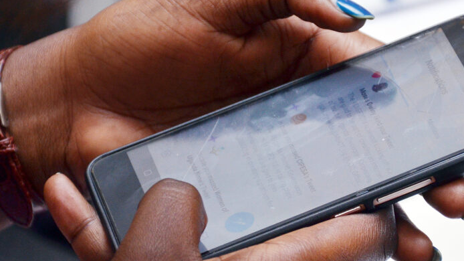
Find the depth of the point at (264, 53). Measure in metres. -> It's 0.320 metres away.
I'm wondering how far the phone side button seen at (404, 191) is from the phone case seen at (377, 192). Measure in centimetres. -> It comes to 0.9 centimetres.
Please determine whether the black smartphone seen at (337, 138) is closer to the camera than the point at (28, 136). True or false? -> True.
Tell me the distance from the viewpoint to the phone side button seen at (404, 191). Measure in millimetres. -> Its depth is about 268 millimetres.
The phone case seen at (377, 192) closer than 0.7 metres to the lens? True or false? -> True.
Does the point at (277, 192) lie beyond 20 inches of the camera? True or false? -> False.
